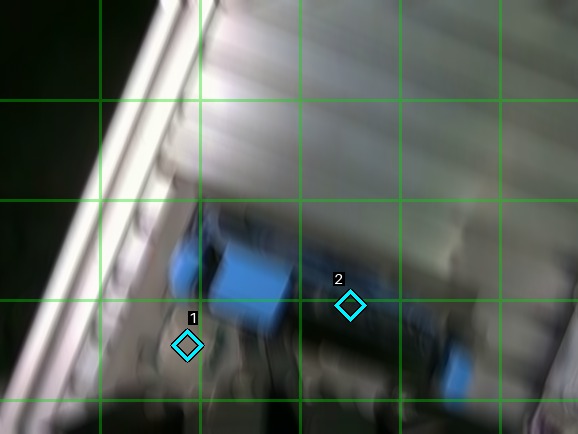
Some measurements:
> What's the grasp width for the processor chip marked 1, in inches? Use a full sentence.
Width-wise, the processor chip marked 1 comes in at 1.3 inches.
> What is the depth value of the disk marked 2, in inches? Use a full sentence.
The camera is separated from the disk marked 2 by 8.1 inches.
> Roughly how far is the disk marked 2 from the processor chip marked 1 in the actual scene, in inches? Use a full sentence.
The estimated distance from the processor chip marked 1 to the disk marked 2 is 6.4 inches.
